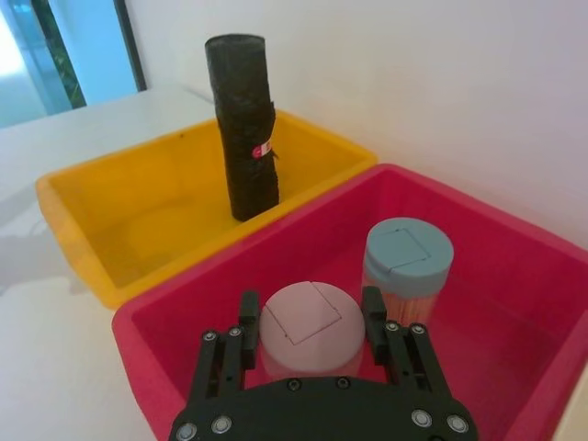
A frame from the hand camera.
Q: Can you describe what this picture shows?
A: A black gripper holds a pink-topped container over a red bin with a blue-topped container in it, next to a yellow bin with an upright black roll, all on a white surface by a pale wall.
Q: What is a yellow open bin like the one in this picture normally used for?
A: Holding or sorting items
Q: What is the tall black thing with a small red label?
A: It looks like a roll of black plastic bags standing on its end.
Q: From where the camera is, is the blue-lidded jar at [406, 262] the more distant one compared to the pink-lidded jar at [310, 335]? Reply YES or NO.
A: YES
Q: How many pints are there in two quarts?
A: Four pints
